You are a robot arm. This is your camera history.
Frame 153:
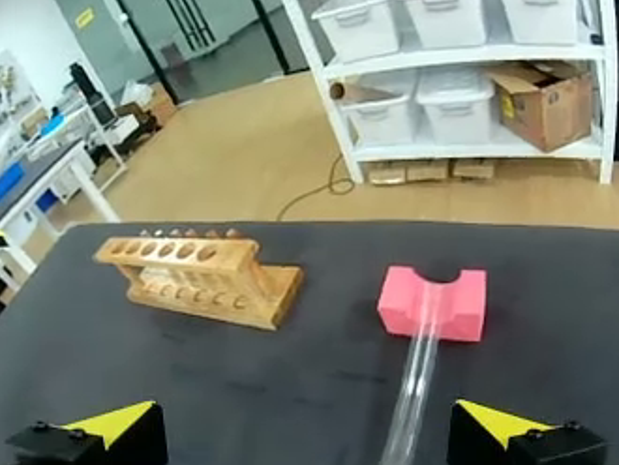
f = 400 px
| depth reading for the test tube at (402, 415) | 252 mm |
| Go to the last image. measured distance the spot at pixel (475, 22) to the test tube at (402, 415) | 1315 mm |
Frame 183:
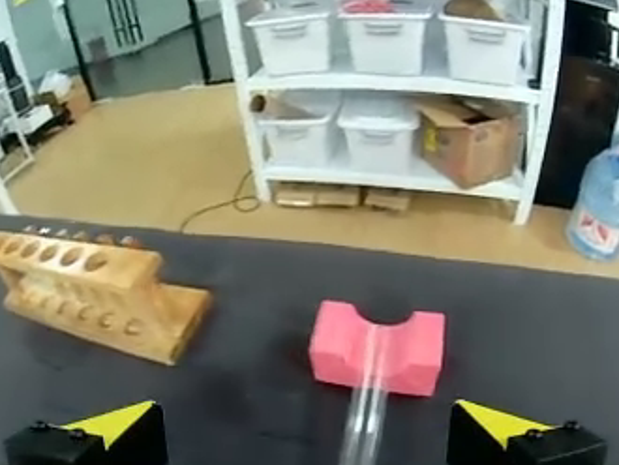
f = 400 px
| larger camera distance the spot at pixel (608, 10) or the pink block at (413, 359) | the spot at pixel (608, 10) |
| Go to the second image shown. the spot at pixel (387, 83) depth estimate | 1299 mm |
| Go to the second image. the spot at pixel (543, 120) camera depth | 1213 mm |
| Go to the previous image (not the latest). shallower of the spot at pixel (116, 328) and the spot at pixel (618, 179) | the spot at pixel (116, 328) |
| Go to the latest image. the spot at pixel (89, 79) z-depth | 3675 mm |
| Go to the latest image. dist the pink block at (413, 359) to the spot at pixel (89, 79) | 4627 mm |
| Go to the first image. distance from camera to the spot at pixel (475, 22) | 1129 mm |
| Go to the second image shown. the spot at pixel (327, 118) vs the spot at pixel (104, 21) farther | the spot at pixel (104, 21) |
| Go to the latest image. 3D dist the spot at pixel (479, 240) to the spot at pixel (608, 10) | 1192 mm |
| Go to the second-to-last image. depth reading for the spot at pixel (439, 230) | 390 mm |
